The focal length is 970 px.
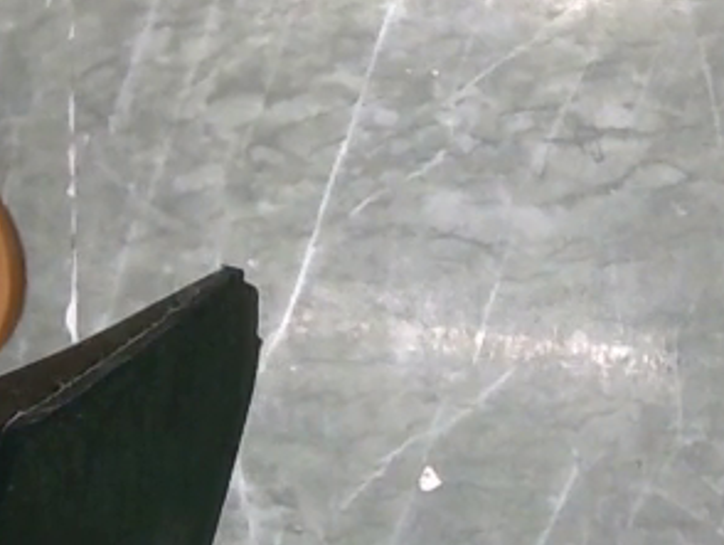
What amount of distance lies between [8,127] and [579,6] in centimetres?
26.8

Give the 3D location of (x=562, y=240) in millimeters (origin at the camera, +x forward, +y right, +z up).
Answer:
(326, 68, 11)

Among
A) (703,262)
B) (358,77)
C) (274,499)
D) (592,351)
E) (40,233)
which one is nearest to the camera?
(703,262)

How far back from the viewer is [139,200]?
420mm

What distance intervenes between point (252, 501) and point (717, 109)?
0.241 m

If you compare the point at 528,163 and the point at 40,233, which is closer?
the point at 528,163

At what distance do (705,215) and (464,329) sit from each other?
9.7cm

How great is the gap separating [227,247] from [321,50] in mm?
89

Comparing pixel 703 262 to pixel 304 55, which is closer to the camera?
pixel 703 262

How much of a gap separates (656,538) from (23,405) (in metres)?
0.272

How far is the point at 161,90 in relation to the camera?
405 millimetres

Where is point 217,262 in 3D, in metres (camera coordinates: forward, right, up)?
(0.403, -0.056, 0.005)

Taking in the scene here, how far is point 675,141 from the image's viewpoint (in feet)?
0.985

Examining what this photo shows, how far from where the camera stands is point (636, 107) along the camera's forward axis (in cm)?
30.5

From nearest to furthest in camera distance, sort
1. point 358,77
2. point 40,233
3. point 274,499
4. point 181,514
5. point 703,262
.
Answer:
1. point 181,514
2. point 703,262
3. point 358,77
4. point 274,499
5. point 40,233

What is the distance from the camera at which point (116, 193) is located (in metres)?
0.425

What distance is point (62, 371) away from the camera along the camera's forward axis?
0.357 feet

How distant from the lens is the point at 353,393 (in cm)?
37.9

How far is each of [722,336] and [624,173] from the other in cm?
6.2

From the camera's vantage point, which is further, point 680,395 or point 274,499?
point 274,499

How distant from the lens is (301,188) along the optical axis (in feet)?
1.238

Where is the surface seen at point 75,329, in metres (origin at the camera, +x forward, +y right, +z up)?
(0.448, -0.121, -0.023)

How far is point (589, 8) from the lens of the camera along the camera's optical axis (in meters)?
0.308
